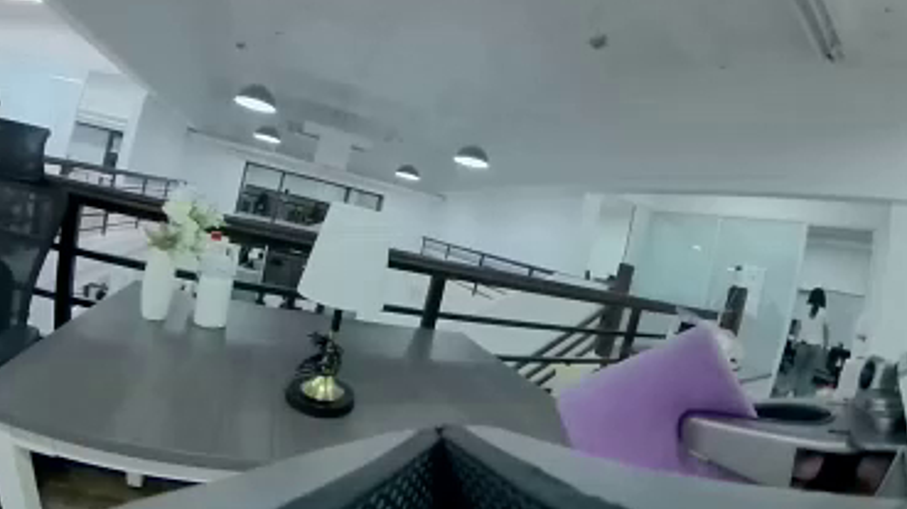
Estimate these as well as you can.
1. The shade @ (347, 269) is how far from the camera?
60.9 cm
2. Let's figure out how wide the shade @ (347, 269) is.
12.8 cm
